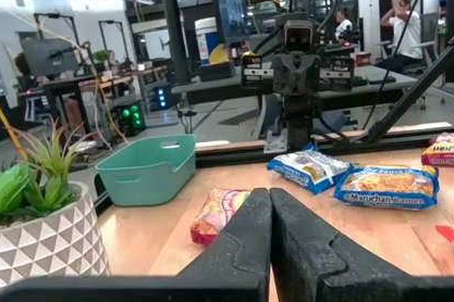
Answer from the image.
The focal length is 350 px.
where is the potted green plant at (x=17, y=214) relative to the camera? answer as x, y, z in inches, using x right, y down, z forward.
(-8.2, 2.5, 12.9)
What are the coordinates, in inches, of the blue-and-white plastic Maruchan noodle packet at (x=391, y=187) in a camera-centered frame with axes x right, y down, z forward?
(8.1, 2.1, 18.9)
